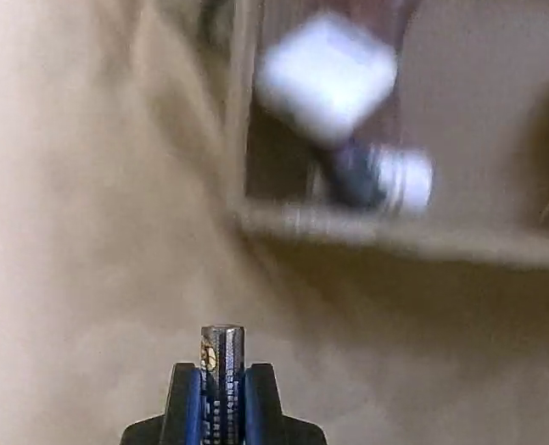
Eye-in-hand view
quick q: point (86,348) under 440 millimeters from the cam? Yes.
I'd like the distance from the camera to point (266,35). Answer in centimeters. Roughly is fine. Around 23 centimeters.
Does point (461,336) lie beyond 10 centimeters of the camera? Yes.
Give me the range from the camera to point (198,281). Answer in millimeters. 209 millimeters from the camera.
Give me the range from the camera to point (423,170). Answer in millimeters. Maybe 212 millimeters.
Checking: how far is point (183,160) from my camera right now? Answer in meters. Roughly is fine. The camera is 0.22 meters from point (183,160).
